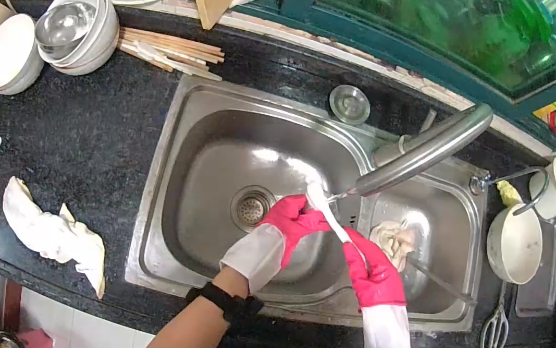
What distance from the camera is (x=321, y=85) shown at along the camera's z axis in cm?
60.7

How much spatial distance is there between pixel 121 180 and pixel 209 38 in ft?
0.990

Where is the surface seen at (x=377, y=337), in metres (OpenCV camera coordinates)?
(0.131, 0.217, 0.369)

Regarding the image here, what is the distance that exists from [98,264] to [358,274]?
0.404 meters

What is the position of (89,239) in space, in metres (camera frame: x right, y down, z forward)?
(-0.307, 0.103, 0.445)

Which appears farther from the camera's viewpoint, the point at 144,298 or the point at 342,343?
the point at 342,343

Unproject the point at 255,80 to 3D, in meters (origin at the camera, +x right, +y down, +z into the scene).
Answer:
(-0.043, -0.178, 0.590)

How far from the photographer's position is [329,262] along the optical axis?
2.218ft

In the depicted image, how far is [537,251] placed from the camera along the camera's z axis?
0.585 meters

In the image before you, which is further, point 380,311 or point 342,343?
point 342,343

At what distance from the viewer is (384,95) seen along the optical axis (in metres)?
0.605

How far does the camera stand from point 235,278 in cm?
38.5

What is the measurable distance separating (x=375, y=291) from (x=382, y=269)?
34 millimetres

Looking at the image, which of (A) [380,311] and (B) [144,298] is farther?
(B) [144,298]

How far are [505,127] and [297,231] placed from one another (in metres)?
0.586

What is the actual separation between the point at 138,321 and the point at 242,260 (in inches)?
9.04

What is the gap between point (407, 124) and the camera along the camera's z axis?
0.634 m

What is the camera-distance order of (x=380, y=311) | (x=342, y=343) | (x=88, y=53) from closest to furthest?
(x=380, y=311) < (x=88, y=53) < (x=342, y=343)

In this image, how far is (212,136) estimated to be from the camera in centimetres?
67.5

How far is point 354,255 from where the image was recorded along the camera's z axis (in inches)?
17.06

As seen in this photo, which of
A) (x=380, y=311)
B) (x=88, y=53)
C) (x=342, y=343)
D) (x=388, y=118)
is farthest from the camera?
(x=388, y=118)

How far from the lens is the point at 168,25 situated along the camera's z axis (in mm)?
530

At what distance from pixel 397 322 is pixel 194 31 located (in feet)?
1.923
